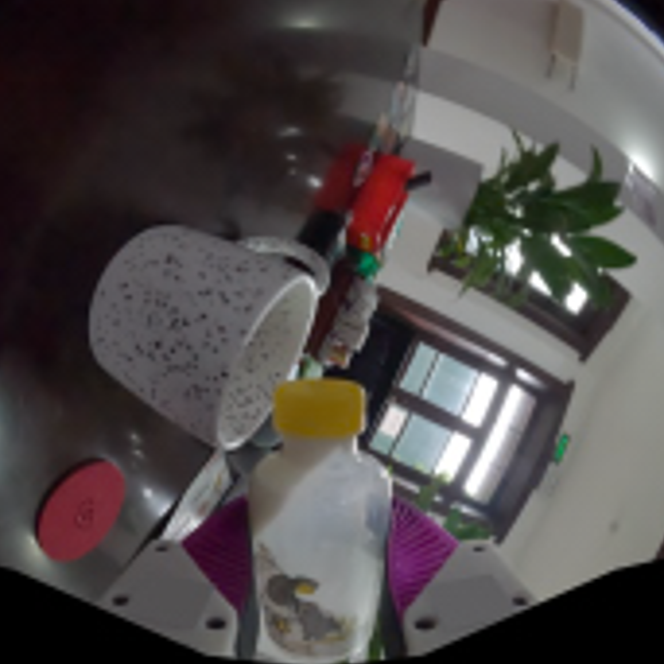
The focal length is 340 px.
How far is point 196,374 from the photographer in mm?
111

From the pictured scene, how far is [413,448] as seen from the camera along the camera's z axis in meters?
3.44

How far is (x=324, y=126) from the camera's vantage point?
0.26 meters

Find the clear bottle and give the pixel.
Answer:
(320, 549)

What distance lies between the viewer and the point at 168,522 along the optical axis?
0.29 metres

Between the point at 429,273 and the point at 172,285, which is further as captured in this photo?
the point at 429,273

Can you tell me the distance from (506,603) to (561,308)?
399.7 cm

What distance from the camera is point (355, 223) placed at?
0.45m

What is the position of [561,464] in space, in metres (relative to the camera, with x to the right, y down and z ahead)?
(2.496, 1.343, 2.815)

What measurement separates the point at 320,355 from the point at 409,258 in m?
3.09

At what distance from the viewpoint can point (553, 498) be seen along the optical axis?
8.800 ft

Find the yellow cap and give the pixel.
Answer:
(324,409)

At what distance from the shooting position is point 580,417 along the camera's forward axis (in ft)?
9.53

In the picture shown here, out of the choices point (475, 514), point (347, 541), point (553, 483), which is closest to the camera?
point (347, 541)

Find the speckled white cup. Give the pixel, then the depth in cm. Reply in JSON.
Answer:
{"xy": [192, 324], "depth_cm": 11.3}

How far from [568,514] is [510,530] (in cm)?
67.7

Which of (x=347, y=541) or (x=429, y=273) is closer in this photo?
(x=347, y=541)

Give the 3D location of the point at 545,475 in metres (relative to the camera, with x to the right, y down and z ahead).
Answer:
(2.294, 1.451, 2.822)

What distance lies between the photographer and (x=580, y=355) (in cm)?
299.6

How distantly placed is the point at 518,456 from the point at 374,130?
387.0cm

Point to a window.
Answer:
(464,401)

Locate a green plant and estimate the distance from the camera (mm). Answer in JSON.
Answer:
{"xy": [541, 219], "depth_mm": 479}
